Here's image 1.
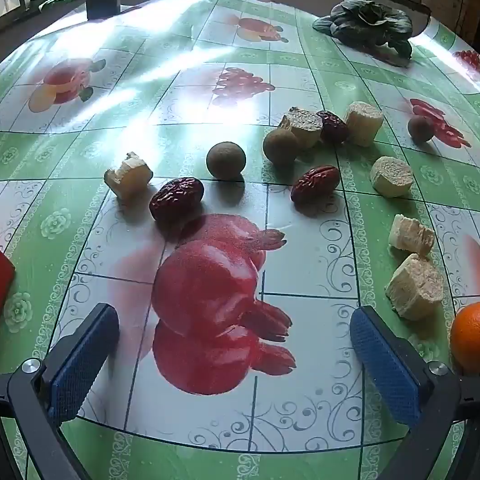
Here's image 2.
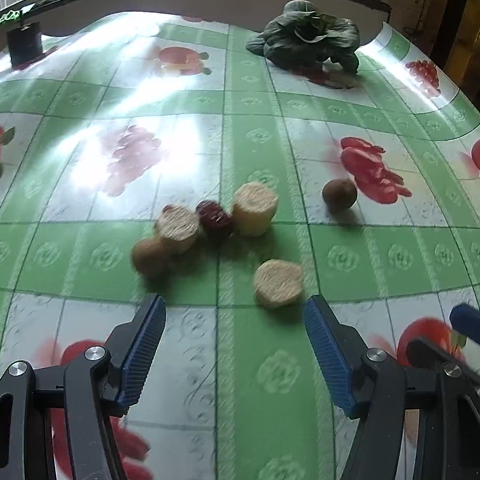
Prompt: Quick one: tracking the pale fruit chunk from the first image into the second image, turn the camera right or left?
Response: Left.

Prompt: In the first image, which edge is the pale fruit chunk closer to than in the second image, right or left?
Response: Right.

